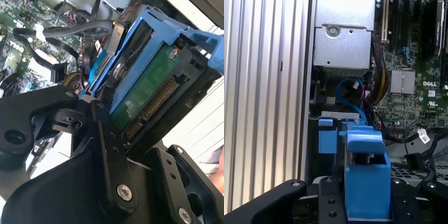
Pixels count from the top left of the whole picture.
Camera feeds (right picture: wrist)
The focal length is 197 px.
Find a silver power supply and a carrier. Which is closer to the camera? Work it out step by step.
Silver power supply: at (344, 40), depth ≈ 21.8 cm
Carrier: at (366, 176), depth ≈ 10.1 cm
Depths: 10.1 < 21.8
Answer: carrier
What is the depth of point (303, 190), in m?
0.10
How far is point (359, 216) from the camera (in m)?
0.10
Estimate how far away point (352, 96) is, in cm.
29.5
